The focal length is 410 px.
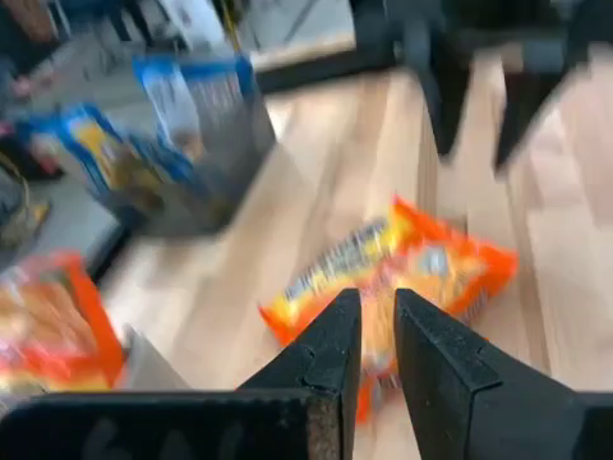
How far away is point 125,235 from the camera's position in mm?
471

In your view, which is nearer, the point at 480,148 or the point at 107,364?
the point at 107,364

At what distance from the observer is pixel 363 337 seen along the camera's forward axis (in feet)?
0.802

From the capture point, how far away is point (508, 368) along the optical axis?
0.203ft

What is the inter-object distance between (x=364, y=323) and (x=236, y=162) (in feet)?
0.825

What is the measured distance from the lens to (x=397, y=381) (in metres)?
0.245

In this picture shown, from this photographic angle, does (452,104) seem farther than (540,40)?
Yes

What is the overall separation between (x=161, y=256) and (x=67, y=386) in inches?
7.69

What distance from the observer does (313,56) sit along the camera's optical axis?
62.2cm

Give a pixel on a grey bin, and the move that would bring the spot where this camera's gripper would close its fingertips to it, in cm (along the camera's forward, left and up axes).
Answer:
[215,165], offset (30.0, 10.6, 8.2)

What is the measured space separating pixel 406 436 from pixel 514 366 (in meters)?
0.191

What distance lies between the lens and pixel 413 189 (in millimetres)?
367

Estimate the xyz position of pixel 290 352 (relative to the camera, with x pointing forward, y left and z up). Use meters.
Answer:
(0.070, 0.003, -0.021)

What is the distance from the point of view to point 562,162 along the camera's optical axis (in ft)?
1.068

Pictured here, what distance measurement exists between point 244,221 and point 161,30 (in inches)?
173.92

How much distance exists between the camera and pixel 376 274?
0.277 metres

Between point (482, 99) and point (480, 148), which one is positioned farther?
point (482, 99)

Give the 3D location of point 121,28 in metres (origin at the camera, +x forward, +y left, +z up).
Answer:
(4.335, 1.861, 2.038)
